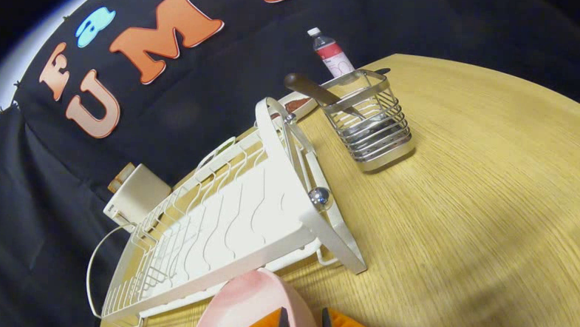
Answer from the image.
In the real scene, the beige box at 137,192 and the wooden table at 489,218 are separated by 72.5 cm, point to point.
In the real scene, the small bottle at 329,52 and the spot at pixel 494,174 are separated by 47.1 cm, point to point.
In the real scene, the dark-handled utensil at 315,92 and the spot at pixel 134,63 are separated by 78.1 cm, point to point.
